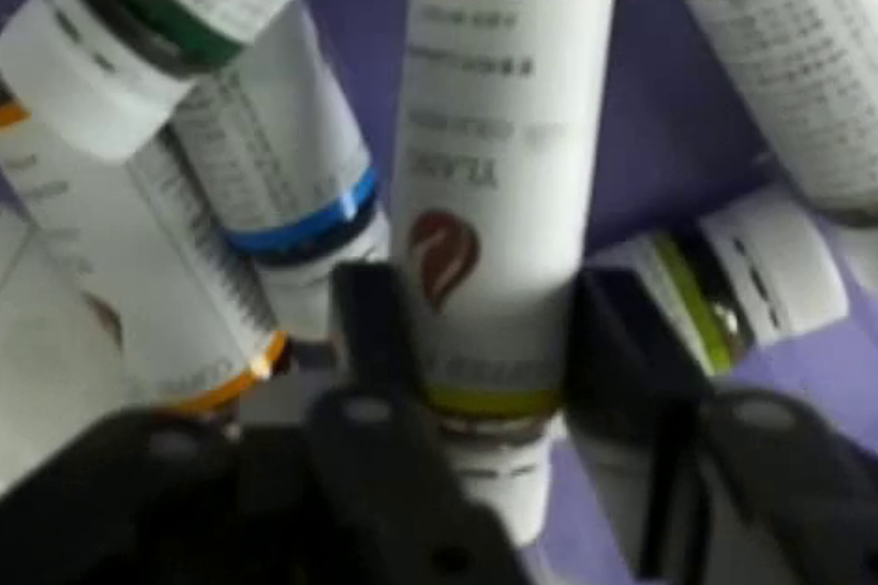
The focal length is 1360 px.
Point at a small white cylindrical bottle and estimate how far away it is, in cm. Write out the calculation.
Location: (500, 125)
Opposite edges: (388, 214), (583, 238)
Size in the image = √((583 − 388)² + (238 − 214)²) = 196 px
Actual size ≈ 2.3 cm
Depth = focal length × actual size / size in the image = 1360 × 2.3 / 196 = 16.0 cm
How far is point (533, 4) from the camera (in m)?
0.152
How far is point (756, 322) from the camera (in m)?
0.196
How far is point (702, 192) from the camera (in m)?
0.206
